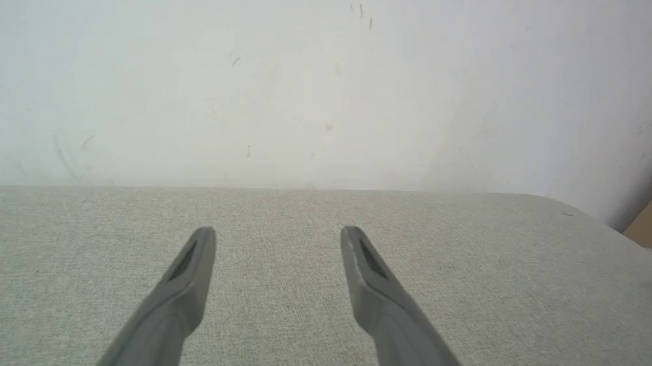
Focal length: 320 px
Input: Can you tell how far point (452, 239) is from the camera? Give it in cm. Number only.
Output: 34.4
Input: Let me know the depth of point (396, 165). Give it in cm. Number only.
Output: 60.0
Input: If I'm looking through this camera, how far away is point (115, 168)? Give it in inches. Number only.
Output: 17.2
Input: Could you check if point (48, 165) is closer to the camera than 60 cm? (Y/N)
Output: Y.
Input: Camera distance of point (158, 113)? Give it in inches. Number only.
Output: 16.6
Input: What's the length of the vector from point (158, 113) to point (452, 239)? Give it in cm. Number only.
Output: 39.9
